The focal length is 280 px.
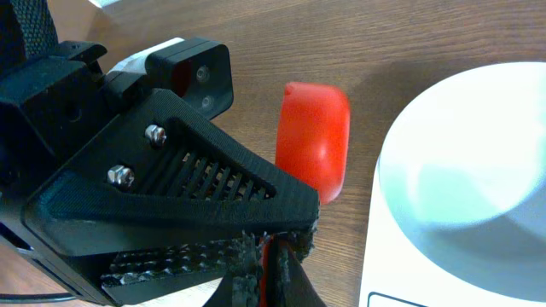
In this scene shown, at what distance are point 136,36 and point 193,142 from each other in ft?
1.90

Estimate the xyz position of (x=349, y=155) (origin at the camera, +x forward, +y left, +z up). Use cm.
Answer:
(26.7, -7.6, -0.3)

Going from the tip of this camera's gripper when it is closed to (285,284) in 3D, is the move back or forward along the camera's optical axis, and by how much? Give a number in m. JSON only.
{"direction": "back", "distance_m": 0.032}

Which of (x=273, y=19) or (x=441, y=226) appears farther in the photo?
(x=273, y=19)

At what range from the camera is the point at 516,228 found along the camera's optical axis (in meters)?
0.16

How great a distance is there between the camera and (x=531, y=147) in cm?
16.8

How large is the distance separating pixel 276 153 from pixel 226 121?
0.26 metres

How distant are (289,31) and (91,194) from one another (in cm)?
33.9

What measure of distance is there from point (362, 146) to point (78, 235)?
0.24 metres

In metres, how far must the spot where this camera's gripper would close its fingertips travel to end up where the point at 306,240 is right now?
0.01

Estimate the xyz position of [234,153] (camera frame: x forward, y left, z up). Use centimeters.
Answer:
(10.1, 1.3, 0.0)

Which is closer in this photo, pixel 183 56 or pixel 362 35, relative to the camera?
pixel 183 56

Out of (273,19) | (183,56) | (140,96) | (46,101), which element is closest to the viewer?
(46,101)

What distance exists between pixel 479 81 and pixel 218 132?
154mm

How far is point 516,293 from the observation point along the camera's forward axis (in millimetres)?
122

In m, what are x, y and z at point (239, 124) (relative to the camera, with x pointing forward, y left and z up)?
(0.350, 0.039, 0.035)

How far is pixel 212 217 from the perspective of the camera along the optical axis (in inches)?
3.32

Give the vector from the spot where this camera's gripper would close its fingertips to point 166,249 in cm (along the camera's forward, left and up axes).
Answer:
(1.3, 4.0, -0.3)

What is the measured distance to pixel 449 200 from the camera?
182 millimetres

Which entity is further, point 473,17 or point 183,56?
point 473,17

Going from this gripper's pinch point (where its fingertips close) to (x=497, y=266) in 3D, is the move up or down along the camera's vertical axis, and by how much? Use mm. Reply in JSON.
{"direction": "down", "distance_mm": 26}

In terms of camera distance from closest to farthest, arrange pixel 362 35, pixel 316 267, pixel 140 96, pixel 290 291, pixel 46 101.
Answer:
pixel 290 291, pixel 46 101, pixel 140 96, pixel 316 267, pixel 362 35

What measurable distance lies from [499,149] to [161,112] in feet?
0.66

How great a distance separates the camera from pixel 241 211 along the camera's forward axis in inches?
3.46

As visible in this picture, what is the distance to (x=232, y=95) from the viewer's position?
0.19 metres

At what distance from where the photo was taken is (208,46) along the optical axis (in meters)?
0.16

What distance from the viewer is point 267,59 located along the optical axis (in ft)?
1.20
